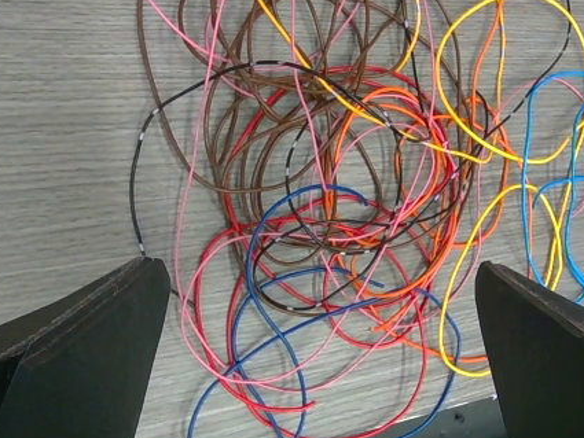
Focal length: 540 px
Checking: how far is the surface at (235, 106) from my camera right now?
242 mm.
The surface at (176, 4) closer than the surface at (514, 339)? Write 1 for yes and 0 for no.
0
The surface at (562, 357) and the surface at (190, 120): which is further from the camera?
The surface at (190, 120).
distance camera the surface at (495, 268)
132 mm.
Between the surface at (176, 4) and the surface at (562, 357), what's the distance?
207 mm.
Between the surface at (190, 120) and the surface at (8, 74), what's the distance?
71 mm.
